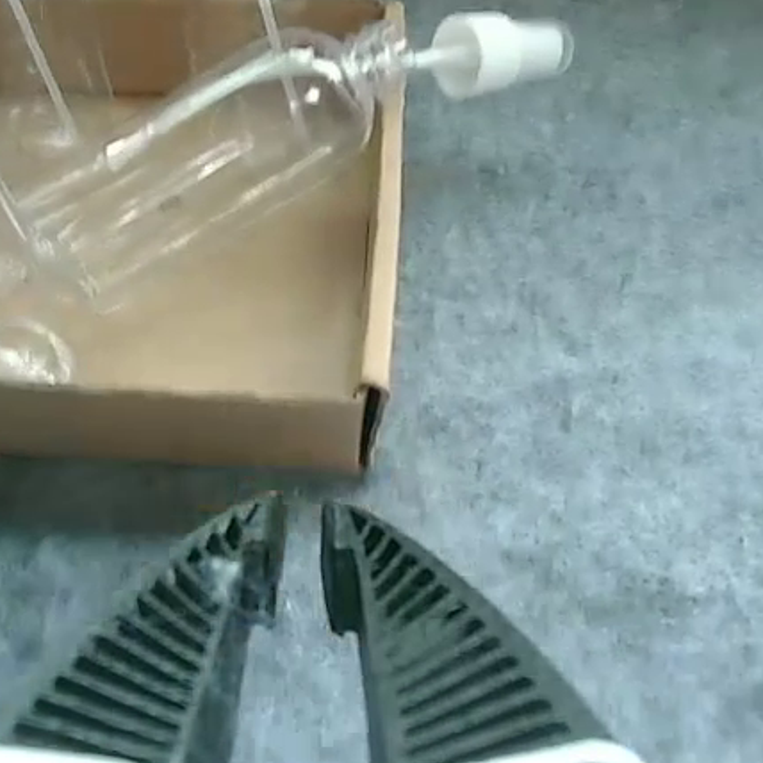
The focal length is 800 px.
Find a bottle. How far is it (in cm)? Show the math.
Location: (195, 170)
Edge pixels: (251, 47), (322, 179)
Span in the image = sqrt((322 - 251)^2 + (179 - 47)^2) = 150 px
True span ≈ 5.0 cm
Distance from the camera = focal length * true span / span in the image = 800 * 5.0 / 150 = 26.7 cm
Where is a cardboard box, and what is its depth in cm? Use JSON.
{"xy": [259, 366], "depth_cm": 21.7}
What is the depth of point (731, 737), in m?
0.166
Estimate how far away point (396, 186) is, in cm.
20.1
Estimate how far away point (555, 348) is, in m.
0.223
